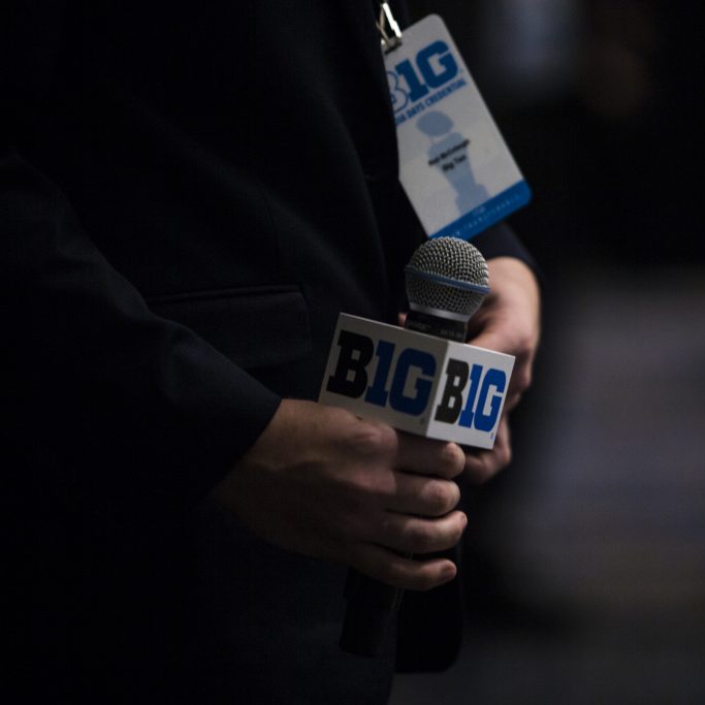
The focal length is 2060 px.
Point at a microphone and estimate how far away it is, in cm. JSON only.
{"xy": [440, 316], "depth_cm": 106.8}
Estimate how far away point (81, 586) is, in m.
1.138
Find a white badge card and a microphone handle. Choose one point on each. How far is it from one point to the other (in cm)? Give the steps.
White badge card: pixel (448, 137), depth ~ 127.9 cm
Microphone handle: pixel (366, 589), depth ~ 110.3 cm
Difference across the image ~ 26.4 cm
Depth difference = 127.9 - 110.3 = 17.6 cm
Total distance = sqrt(difference across the image**2 + depth difference**2) = sqrt(26.4**2 + 17.6**2) = 31.7 cm
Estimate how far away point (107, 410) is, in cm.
105.5
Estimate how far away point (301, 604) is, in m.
1.178
